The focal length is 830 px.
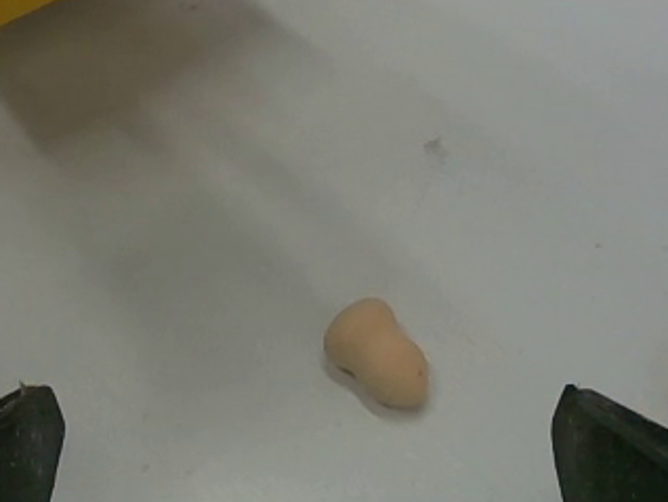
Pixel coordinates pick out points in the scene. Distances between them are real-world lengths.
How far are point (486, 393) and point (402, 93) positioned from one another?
0.200 meters

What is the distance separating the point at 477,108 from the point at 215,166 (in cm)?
16.3

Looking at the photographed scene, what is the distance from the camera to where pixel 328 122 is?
19.64 inches

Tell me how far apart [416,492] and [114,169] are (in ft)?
0.810

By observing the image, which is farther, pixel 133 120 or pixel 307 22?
pixel 307 22

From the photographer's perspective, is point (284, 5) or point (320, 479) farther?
point (284, 5)

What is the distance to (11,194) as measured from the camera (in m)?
0.461

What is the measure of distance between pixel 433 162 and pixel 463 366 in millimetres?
130

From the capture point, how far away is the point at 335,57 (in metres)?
0.529

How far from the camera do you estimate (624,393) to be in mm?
411

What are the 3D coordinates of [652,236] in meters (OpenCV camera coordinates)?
(0.175, -0.008, 0.463)

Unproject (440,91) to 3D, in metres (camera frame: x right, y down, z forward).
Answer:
(0.065, -0.098, 0.517)

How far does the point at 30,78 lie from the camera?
50.9 centimetres

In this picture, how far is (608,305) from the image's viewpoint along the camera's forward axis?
1.438 feet

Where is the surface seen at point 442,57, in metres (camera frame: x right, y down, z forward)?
(0.068, -0.122, 0.533)

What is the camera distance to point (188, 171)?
47.5 cm

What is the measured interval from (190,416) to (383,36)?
0.281m

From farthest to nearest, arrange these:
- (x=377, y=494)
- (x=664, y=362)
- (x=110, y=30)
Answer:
(x=110, y=30)
(x=664, y=362)
(x=377, y=494)

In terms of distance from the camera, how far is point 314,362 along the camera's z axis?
413mm

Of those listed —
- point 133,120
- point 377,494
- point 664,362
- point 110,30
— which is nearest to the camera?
point 377,494

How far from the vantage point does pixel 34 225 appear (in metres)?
0.450

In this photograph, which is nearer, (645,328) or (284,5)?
(645,328)

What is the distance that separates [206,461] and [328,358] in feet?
0.259
